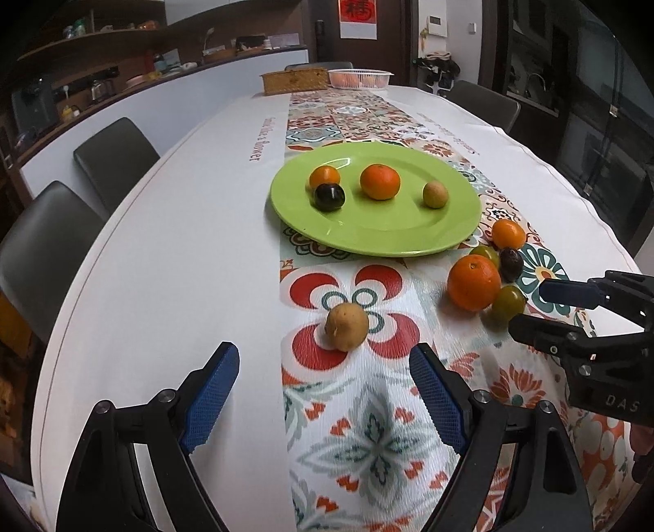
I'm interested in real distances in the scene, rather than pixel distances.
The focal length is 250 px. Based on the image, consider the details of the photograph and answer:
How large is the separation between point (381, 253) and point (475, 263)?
6.6cm

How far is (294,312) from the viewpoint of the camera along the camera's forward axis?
17.1 centimetres

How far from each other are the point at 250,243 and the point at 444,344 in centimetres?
17.8

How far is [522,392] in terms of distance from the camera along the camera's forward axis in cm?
11.6

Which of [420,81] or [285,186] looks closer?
[285,186]

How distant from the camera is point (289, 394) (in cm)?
13.5

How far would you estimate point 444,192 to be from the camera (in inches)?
8.47

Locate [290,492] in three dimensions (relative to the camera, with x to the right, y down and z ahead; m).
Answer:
(-0.018, 0.115, 0.097)

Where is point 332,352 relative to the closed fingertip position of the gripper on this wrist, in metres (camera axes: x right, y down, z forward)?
(0.006, 0.011, 0.020)

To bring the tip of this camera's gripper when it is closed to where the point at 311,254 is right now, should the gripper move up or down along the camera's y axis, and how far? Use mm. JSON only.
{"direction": "up", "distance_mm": 54}

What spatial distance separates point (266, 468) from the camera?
106 mm

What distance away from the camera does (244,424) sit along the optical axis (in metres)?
0.12

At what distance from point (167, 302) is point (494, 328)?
0.846 ft

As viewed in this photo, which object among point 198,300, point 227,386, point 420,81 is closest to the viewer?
point 227,386

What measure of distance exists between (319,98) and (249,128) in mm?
339

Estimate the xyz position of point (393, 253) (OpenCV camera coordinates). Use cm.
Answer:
(4.9, -1.7, 17.2)

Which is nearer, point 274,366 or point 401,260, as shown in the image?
point 274,366

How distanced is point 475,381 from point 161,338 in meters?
0.22

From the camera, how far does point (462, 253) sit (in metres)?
0.20

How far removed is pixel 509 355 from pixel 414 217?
0.484 ft

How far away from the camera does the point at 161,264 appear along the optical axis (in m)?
0.21

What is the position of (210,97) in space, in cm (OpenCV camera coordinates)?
(-85.8, -136.1, 139.3)

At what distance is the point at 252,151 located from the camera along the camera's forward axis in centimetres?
36.7

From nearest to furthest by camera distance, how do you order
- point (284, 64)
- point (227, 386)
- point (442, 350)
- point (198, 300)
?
point (227, 386), point (442, 350), point (198, 300), point (284, 64)

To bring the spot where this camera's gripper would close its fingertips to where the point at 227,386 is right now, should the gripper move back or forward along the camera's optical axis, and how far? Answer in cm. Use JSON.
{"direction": "back", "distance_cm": 2.7}

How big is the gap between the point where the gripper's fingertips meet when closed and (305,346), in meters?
0.03

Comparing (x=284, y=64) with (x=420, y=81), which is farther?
(x=420, y=81)
